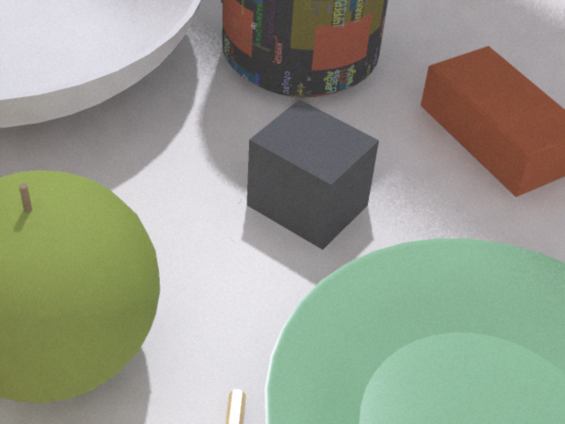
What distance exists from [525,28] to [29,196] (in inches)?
12.28

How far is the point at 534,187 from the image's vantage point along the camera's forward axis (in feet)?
1.33

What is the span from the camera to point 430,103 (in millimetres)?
435

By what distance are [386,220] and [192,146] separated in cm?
9.3

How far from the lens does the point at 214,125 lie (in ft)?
1.40

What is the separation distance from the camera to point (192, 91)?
0.44 meters

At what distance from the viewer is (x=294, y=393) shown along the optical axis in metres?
0.31

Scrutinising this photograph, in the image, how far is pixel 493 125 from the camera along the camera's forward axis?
0.40m

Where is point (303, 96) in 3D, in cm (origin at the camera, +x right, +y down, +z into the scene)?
(1.0, -5.5, 44.1)

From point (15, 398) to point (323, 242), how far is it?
0.14 meters

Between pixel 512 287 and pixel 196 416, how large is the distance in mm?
127

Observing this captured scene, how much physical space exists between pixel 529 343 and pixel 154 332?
0.14 meters

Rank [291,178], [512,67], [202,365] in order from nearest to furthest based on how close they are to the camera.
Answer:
[202,365] < [291,178] < [512,67]

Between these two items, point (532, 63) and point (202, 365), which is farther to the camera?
point (532, 63)

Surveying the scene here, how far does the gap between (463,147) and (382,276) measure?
0.346 feet

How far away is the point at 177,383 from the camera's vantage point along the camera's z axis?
32.8 cm

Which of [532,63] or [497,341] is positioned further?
[532,63]

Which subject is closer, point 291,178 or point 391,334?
point 391,334

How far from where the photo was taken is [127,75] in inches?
15.12

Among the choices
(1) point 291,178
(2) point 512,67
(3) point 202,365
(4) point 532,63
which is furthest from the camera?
(4) point 532,63

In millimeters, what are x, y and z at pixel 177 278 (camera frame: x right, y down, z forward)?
(-41, 26, 361)

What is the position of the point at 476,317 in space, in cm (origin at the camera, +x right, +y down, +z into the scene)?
(7.2, 3.9, 34.7)

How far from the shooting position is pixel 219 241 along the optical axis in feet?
1.23
